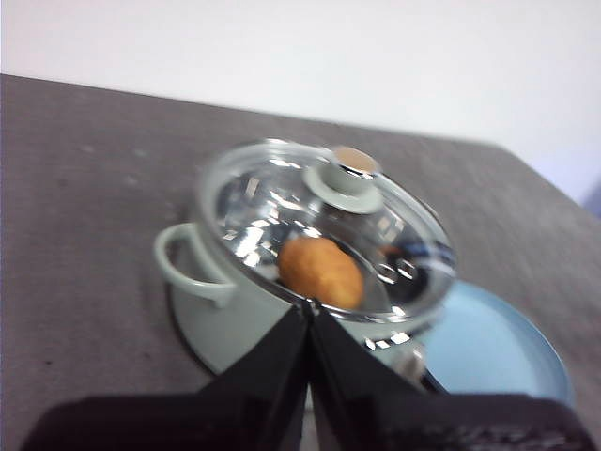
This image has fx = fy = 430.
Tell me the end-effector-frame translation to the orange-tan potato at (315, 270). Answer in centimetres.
right 1 centimetre, down 9 centimetres, forward 22 centimetres
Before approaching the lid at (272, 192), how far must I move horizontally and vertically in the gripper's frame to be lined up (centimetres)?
left 4 centimetres, down 5 centimetres
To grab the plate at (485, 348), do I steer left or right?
right
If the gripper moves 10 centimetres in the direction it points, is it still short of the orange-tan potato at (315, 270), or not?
yep
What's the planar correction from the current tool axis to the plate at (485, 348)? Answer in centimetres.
right 21 centimetres, down 24 centimetres
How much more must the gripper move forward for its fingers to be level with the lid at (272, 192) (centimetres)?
31 centimetres
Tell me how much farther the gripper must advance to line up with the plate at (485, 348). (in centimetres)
31 centimetres
